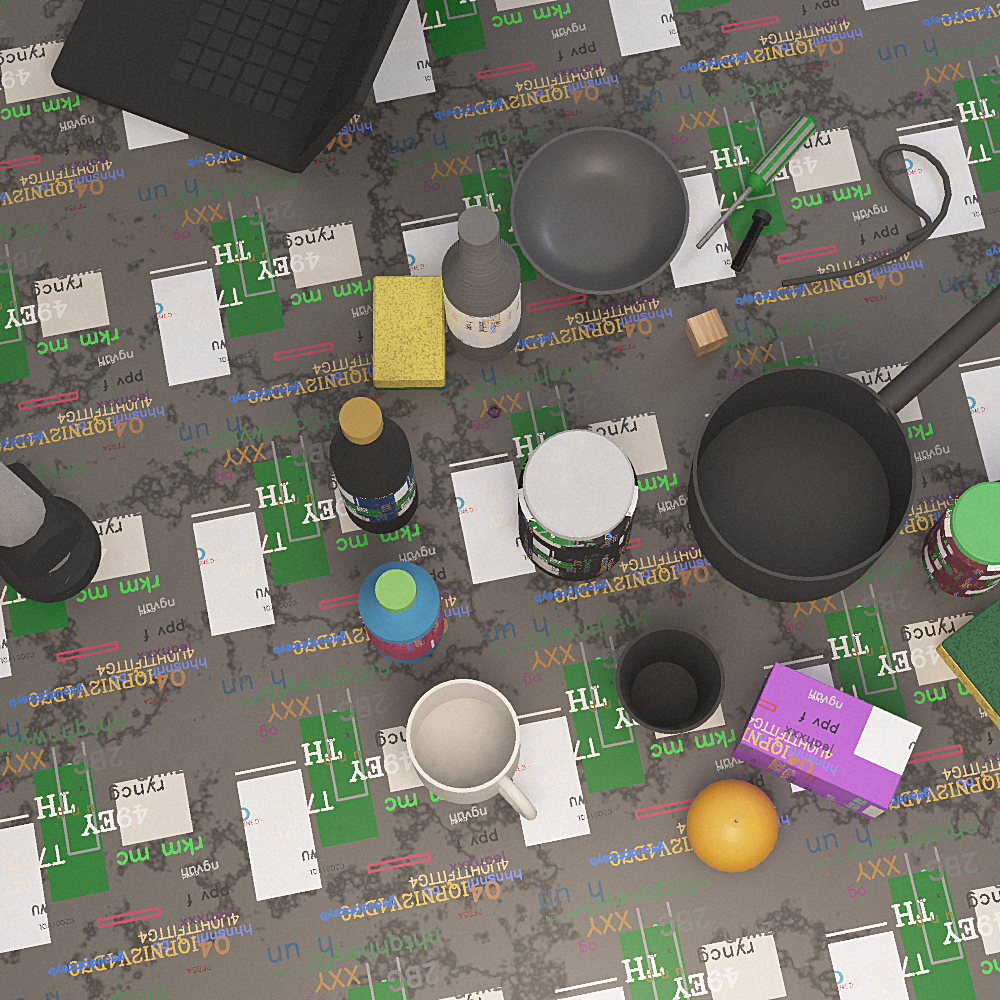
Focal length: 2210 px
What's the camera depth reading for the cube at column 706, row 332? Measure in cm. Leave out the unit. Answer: 178
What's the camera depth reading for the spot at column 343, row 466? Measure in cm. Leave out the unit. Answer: 162
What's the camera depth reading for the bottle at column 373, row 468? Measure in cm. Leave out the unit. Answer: 161
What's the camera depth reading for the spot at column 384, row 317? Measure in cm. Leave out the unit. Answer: 178
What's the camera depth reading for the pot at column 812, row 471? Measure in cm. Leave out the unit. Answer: 177
